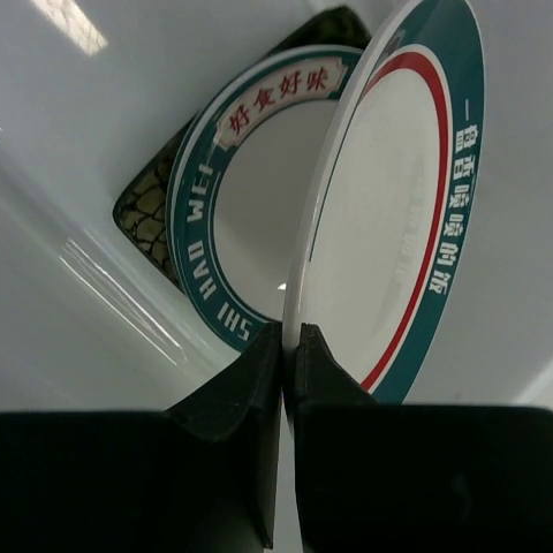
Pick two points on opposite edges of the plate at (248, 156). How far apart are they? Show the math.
True size: about 15.3 cm
Edge pixels: (203, 318), (284, 52)
Size in pixels = sqrt((284 - 203)^2 + (318 - 52)^2) = 278 px
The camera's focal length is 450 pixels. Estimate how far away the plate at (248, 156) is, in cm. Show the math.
Distance = focal length * true size / size in pixels = 450 * 15.3 / 278 = 24.8 cm
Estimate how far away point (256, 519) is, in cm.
8.4
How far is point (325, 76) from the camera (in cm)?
25.5
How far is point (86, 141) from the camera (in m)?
0.248
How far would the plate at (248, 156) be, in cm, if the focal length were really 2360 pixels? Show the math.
Distance = focal length * true size / size in pixels = 2360 * 15.3 / 278 = 129.9 cm
